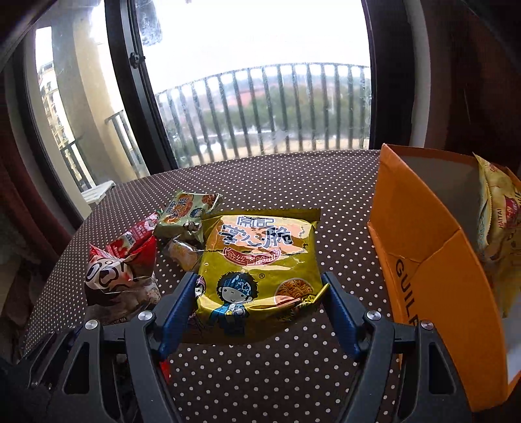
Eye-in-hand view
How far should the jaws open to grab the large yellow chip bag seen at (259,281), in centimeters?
6.5

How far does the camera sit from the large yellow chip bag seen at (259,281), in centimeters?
10.0

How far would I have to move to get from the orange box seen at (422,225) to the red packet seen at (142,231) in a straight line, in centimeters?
35.8

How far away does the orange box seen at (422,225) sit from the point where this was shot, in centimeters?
11.2

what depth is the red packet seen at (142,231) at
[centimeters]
28.8

